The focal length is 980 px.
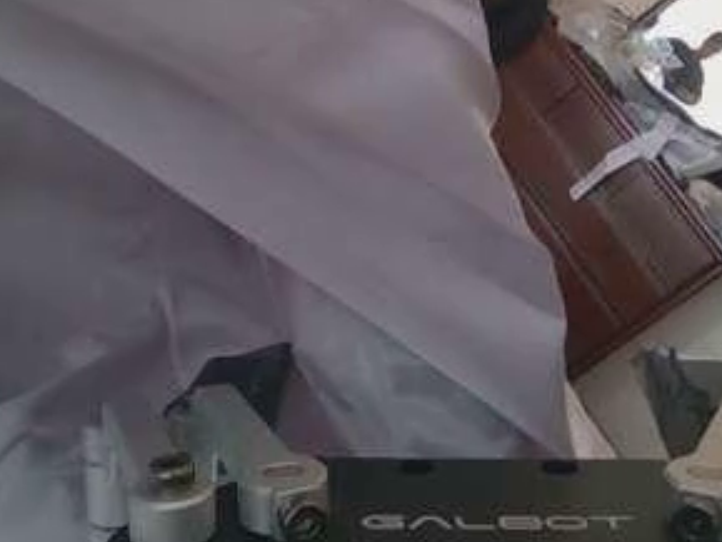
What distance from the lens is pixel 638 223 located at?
3107mm

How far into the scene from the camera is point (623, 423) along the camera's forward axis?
3.60 m

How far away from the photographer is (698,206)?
10.032 ft

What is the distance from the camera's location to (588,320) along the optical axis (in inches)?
125.35

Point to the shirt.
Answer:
(1, 43)

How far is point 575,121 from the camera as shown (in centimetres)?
318.1
